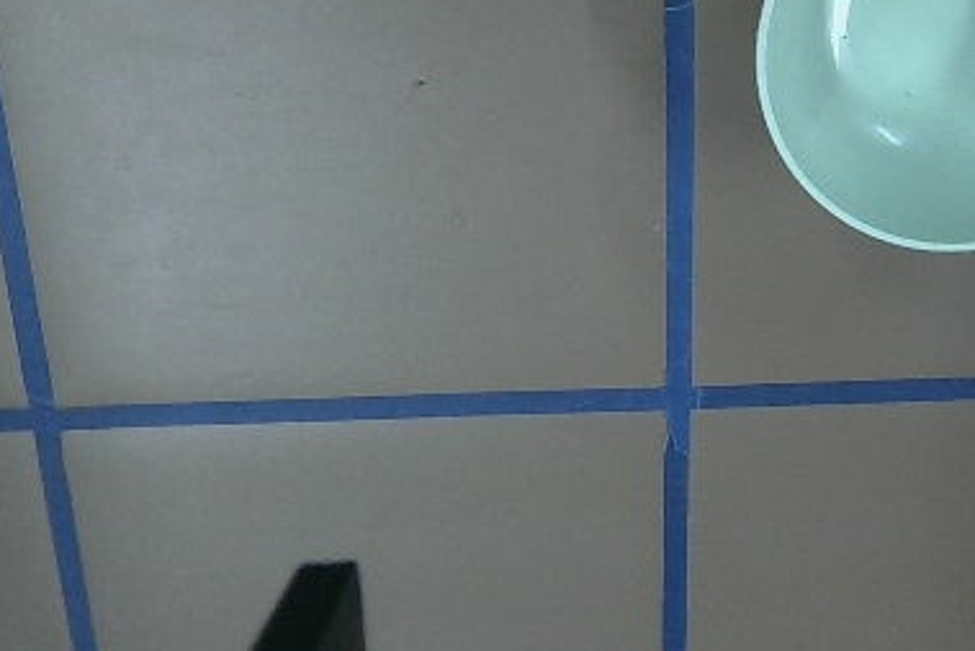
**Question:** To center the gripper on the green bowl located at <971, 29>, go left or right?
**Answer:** Right.

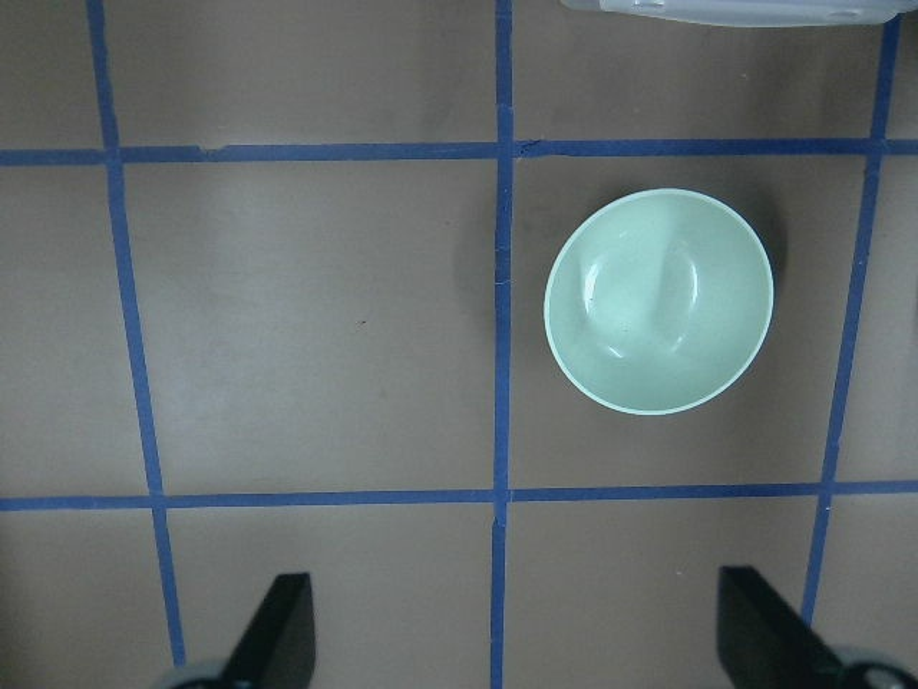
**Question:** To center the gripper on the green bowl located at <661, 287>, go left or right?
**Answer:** Right.

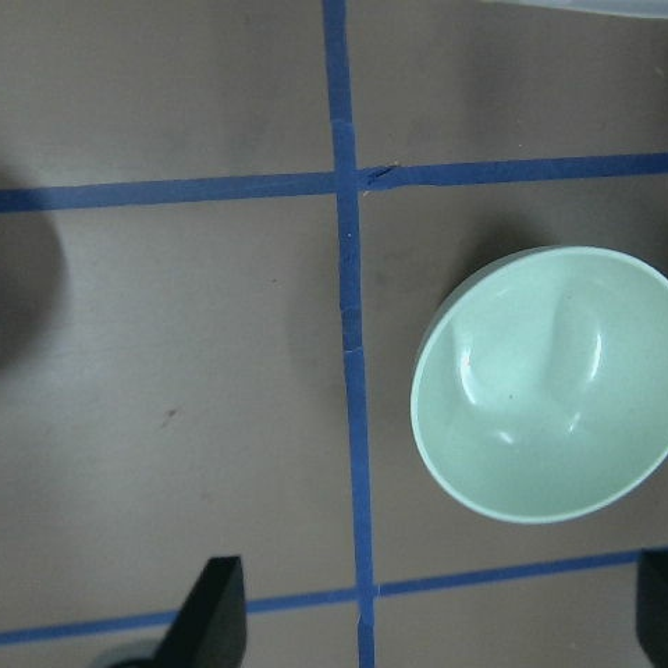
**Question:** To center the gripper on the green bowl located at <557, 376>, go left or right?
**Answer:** Right.

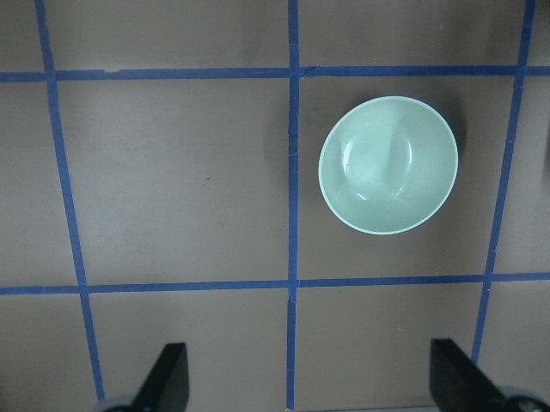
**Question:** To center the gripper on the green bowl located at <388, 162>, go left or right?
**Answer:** Right.

